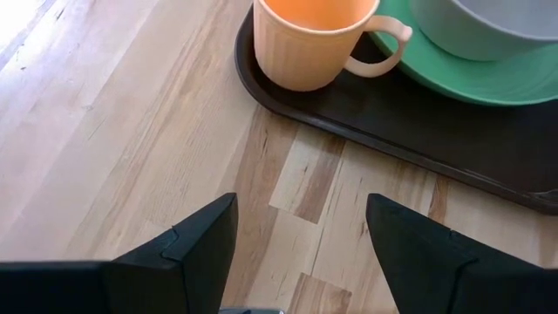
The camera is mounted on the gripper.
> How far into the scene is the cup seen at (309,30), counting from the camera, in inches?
6.9
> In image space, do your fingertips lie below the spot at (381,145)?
yes
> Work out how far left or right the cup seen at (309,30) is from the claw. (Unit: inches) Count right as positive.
0.3
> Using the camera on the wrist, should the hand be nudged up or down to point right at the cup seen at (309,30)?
up
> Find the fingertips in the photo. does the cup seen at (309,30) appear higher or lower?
higher
